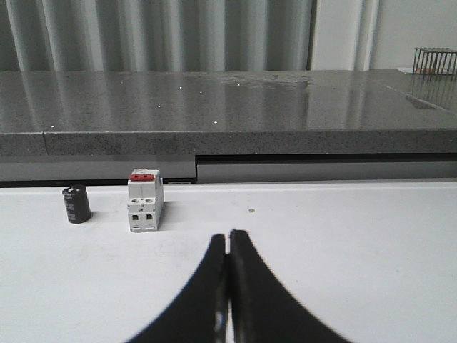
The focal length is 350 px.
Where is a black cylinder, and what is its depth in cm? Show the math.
Location: (75, 194)
Opposite edges: (73, 185), (81, 222)
Span in pixels = sqrt((81 - 73)^2 + (222 - 185)^2) = 38 px
Real span ≈ 5.1 cm
Depth = focal length * real span / span in pixels = 350 * 5.1 / 38 = 47.0 cm
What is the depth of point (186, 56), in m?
1.024
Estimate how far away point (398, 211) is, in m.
0.510
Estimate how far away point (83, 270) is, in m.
0.394
